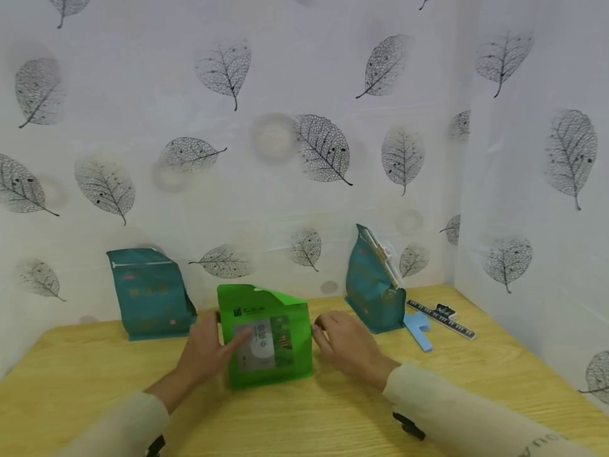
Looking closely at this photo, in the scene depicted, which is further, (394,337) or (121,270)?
(394,337)

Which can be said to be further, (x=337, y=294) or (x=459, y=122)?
(x=337, y=294)

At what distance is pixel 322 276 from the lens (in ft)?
2.384

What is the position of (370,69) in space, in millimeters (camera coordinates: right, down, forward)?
(115, -311, 545)

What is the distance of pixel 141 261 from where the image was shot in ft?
1.900

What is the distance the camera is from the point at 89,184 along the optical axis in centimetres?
52.4

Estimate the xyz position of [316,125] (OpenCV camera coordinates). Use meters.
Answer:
(0.022, -0.211, 0.560)

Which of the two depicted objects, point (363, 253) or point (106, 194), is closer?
point (106, 194)

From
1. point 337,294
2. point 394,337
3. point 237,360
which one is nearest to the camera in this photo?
point 237,360

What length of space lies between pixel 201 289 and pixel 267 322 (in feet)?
0.793

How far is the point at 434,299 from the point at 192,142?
2.149 feet

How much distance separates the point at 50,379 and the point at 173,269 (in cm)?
30.3

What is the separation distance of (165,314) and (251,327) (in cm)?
23.3

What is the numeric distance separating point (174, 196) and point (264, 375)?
1.297 ft

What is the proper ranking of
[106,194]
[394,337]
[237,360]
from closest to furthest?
[237,360]
[106,194]
[394,337]

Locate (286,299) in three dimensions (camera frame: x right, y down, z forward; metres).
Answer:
(-0.028, 0.123, 0.467)

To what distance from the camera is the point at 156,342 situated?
606 millimetres

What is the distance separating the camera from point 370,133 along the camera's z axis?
1.948 ft

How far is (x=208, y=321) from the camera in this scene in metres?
0.478

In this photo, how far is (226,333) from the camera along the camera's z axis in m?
0.478

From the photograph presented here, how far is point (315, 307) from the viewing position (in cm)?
71.3

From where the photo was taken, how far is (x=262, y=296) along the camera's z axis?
19.47 inches

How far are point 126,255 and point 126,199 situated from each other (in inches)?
4.98
